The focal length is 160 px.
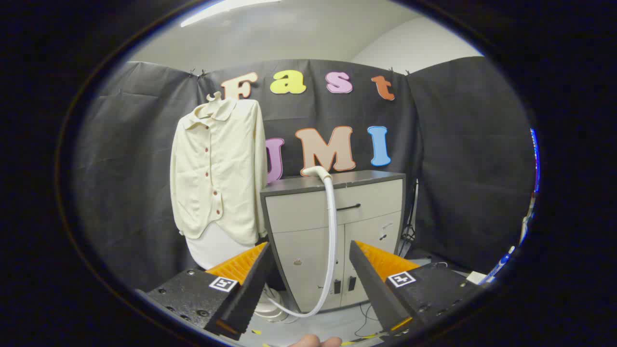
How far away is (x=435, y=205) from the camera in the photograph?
0.976m

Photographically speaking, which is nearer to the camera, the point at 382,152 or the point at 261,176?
the point at 261,176

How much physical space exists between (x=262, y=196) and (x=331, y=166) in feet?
1.840

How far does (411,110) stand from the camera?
94.5 centimetres

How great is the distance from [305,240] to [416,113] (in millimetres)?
1295

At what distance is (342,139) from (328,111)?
22.6cm

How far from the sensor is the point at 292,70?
828mm

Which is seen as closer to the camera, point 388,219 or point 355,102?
point 388,219

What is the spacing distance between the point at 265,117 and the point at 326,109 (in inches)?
14.84

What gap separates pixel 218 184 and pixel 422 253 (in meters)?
1.714

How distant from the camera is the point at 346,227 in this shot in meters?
0.533

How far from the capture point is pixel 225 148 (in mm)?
490

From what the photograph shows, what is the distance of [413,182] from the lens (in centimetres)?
106.7

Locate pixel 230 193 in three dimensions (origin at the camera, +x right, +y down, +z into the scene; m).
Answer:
(-0.278, 0.056, 0.488)

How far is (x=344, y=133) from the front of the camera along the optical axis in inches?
36.41

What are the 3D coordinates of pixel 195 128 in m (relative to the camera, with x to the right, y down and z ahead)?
(-0.467, -0.236, 0.472)

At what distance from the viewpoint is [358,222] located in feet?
1.767

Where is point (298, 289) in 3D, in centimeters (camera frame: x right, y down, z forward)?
(-6.1, 57.4, 55.0)

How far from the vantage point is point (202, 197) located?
0.477m

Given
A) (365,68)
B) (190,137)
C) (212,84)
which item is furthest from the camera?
(365,68)

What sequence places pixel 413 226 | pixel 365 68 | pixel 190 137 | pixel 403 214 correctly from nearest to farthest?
pixel 190 137 < pixel 403 214 < pixel 365 68 < pixel 413 226

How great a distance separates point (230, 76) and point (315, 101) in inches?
26.36

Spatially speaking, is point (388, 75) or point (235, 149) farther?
point (388, 75)
